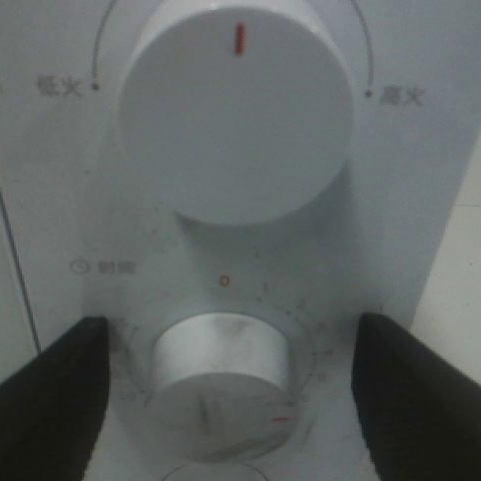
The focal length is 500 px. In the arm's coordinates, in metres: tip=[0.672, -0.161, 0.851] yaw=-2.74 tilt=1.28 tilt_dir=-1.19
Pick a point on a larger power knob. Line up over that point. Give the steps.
Larger power knob: at (236, 111)
Spot straight below the gripper: (231, 350)
Gap right in the picture ~ -0.004 m
Gap up in the picture ~ -0.005 m (as if seen from straight overhead; perspective puts the point's pixel above the landing spot)
Picture right, in the arm's axes = (cos(yaw), sin(yaw)) = (cos(-2.74), sin(-2.74)) = (-0.920, -0.391)
Picture up, in the arm's axes = (-sin(yaw), cos(yaw)) = (0.391, -0.920)
Move = gap right * picture right + gap up * picture up = -0.004 * (-0.920, -0.391) + (-0.005) * (0.391, -0.920) = (0.002, 0.006) m
Target = tip + move = (0.672, -0.161) + (0.002, 0.006) = (0.674, -0.155) m
Distance to move = sqrt(0.002**2 + 0.006**2) = 0.006 m
Lined up before the move (within 0.02 m)? 0.006 < 0.02, so yes
